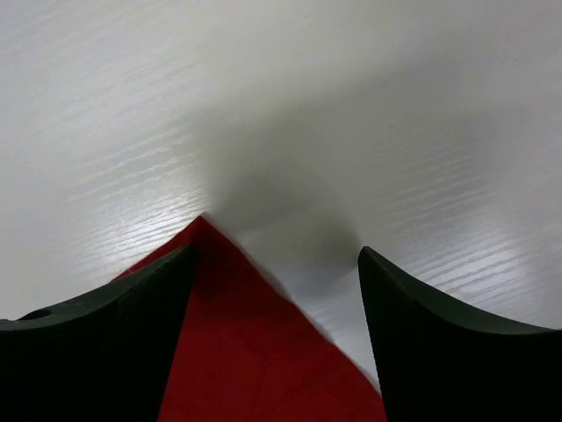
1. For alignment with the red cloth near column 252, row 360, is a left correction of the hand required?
Yes.
